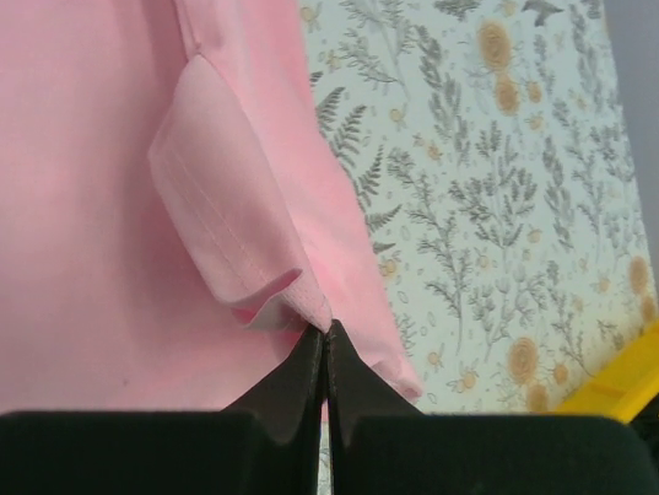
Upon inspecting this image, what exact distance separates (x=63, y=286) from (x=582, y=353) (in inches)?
17.07

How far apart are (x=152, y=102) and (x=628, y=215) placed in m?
0.473

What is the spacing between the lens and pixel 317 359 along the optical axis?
10.9 centimetres

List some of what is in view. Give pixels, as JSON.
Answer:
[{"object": "doubled-over cuff", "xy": [225, 203]}]

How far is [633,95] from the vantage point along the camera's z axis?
50.4 centimetres

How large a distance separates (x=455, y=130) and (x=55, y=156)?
27.2 cm

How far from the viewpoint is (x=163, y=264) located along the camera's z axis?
256mm

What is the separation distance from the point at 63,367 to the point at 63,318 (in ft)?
0.078

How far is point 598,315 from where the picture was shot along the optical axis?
1.518ft

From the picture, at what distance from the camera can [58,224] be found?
232mm

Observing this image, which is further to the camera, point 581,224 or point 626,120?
point 626,120

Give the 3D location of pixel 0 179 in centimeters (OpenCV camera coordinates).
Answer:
(-15.1, -3.1, 22.1)

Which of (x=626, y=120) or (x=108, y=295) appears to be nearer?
(x=108, y=295)

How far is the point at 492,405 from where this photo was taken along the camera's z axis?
382mm

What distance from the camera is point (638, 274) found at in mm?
505

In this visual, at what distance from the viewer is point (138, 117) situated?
9.99 inches

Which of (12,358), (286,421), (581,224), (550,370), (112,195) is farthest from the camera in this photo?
(581,224)

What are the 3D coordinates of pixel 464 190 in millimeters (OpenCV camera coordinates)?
(104, -43, 375)
